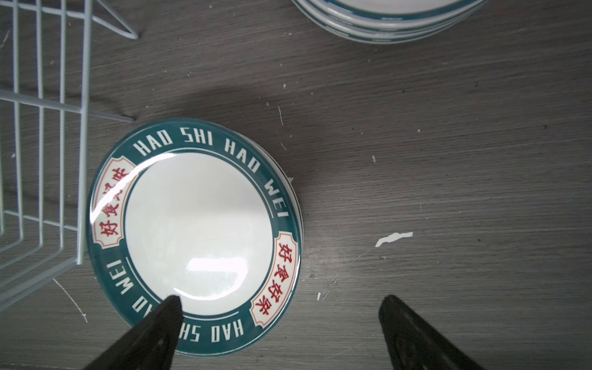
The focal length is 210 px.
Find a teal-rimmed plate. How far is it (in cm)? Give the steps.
Position in the image: (194, 232)
Opposite edges: (87, 231), (301, 242)
Apparent span = √((301 - 87)² + (242 - 231)²) = 214 px
Real span ≈ 17.4 cm
Depth = focal length · real span / apparent span = 210 · 17.4 / 214 = 17.1 cm
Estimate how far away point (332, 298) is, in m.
0.206
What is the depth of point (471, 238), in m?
0.181
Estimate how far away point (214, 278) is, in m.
0.177
